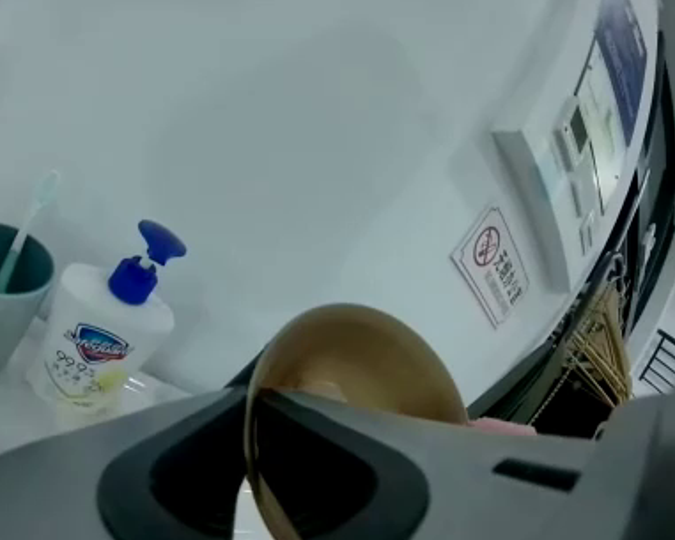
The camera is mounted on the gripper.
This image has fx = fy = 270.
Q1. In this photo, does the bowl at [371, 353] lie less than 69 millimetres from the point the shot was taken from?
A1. no

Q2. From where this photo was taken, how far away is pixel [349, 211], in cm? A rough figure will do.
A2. 32 centimetres

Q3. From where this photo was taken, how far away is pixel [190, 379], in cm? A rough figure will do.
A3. 30 centimetres

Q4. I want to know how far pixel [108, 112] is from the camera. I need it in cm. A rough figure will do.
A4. 16 centimetres

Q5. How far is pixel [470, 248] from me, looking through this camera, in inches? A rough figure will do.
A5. 17 inches

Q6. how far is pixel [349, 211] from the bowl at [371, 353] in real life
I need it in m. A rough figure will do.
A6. 0.20 metres

